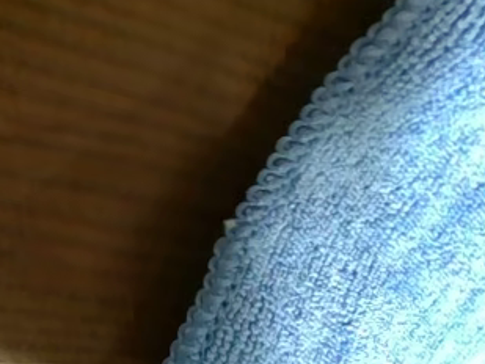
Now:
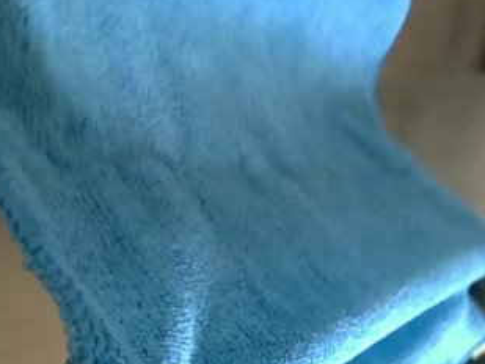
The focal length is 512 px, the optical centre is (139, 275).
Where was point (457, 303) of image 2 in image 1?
out of view
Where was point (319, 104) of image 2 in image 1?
out of view
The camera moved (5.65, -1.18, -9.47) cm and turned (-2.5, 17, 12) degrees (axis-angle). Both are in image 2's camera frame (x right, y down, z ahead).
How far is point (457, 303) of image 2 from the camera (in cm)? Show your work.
Same point in image 1: out of view, so can't triangulate
Depth ≈ 27.4 cm
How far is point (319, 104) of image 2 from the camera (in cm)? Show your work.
Same point in image 1: out of view, so can't triangulate
Depth ≈ 27.9 cm
